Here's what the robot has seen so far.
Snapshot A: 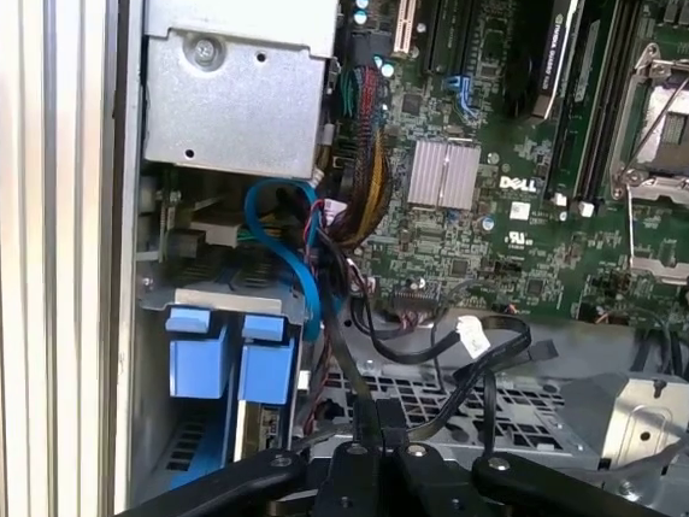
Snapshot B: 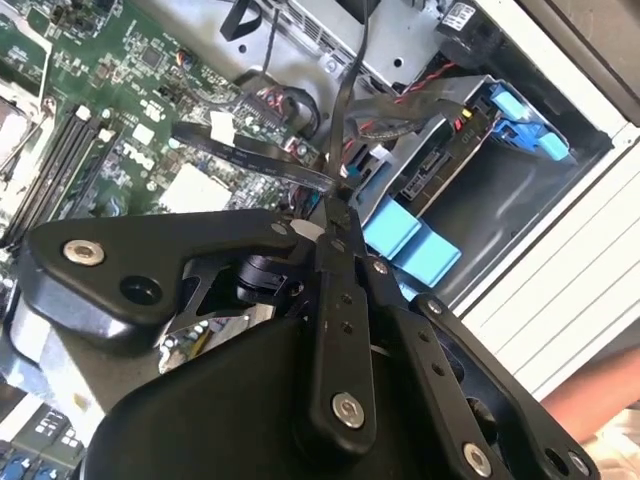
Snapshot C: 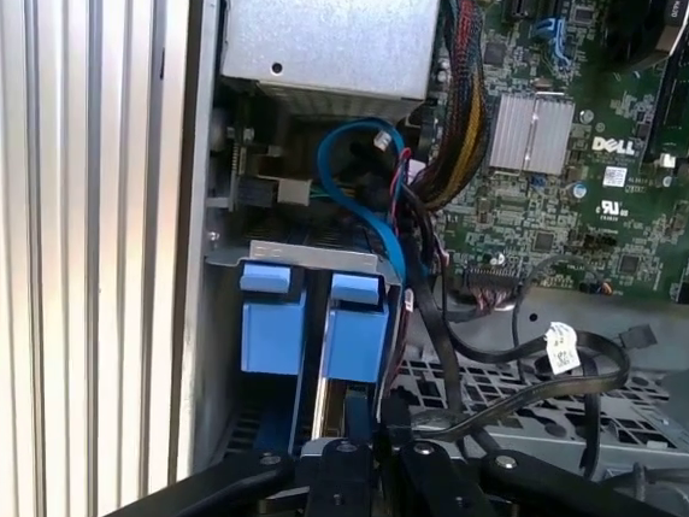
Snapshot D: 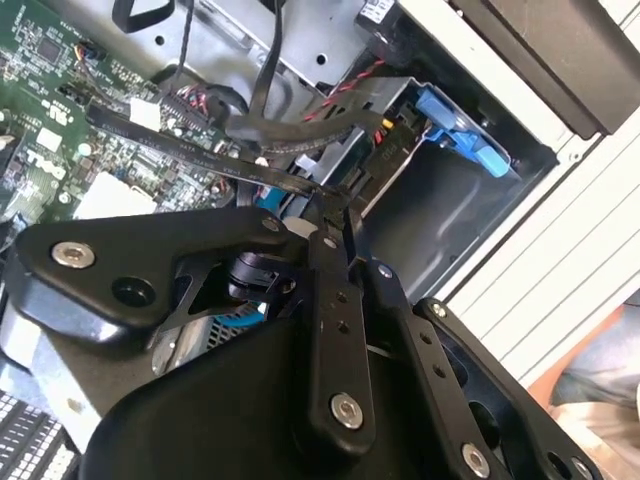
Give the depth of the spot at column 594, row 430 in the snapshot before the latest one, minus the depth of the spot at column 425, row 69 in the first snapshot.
-0.066 metres.
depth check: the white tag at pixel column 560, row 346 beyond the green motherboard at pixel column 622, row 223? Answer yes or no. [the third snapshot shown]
No.
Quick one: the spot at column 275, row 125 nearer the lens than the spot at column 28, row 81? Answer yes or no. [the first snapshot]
Yes.
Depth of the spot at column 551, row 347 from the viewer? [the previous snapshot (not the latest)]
Roughly 0.206 metres.
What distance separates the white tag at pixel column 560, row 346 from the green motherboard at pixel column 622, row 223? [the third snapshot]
Roughly 0.137 metres.
